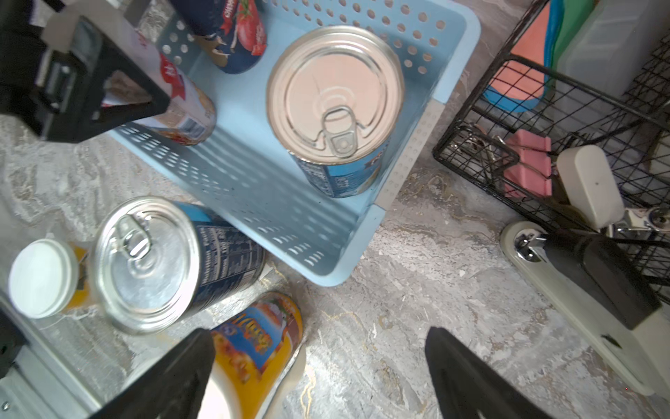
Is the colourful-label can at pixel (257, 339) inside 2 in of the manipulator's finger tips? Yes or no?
no

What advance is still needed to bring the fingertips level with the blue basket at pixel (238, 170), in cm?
19.9 cm

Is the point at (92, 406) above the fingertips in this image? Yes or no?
no

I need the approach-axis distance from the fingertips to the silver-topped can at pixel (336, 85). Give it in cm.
10.3 cm

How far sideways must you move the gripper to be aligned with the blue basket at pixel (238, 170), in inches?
left by 4.0 in

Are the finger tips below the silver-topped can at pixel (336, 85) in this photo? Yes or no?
yes

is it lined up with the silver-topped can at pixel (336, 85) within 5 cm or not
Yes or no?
no

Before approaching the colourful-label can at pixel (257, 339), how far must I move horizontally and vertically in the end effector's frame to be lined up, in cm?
left by 4.7 cm, then down by 6.1 cm

